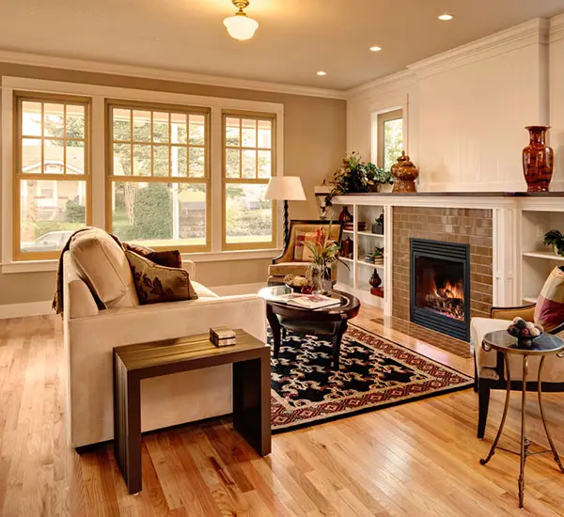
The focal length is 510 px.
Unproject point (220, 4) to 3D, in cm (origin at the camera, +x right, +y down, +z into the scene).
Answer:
(-47, -195, 390)

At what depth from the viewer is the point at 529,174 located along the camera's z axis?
13.5ft

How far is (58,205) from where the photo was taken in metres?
5.65

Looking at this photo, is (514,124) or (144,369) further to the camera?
(514,124)

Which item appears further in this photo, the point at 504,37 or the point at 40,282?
the point at 40,282

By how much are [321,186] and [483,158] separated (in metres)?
2.60

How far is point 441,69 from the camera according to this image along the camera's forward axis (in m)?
5.24

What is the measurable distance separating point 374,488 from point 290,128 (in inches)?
209

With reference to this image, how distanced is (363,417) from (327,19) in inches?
125

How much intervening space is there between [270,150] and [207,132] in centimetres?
89

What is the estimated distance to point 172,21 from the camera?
4.29 meters

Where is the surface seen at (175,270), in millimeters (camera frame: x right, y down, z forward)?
(-600, 66, 2859)

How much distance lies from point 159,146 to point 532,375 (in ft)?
15.8

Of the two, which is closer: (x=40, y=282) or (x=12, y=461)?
(x=12, y=461)

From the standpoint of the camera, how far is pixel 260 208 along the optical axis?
6.79 m

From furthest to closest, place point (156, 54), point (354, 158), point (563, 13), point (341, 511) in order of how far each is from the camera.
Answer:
point (354, 158) > point (156, 54) > point (563, 13) > point (341, 511)

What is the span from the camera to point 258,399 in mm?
2535

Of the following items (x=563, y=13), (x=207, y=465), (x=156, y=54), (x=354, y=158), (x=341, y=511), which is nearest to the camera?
(x=341, y=511)

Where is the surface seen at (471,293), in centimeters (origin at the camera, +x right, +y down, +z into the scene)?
(171, 32, 458)

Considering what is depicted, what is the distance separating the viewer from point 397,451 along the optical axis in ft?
8.41

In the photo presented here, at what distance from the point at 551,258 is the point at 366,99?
3.54 metres

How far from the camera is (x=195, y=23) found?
14.3 ft

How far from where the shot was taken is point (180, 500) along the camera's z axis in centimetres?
214
